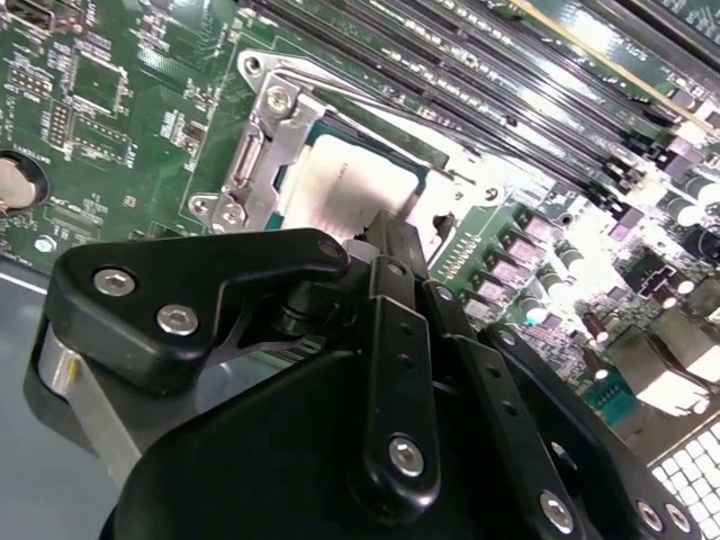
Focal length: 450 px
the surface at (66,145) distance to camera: 6.3 inches.
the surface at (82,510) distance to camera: 10.4 inches.
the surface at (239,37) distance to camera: 5.5 inches.
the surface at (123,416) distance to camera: 2.6 inches.
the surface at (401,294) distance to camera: 4.3 inches.
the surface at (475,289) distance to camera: 7.1 inches.
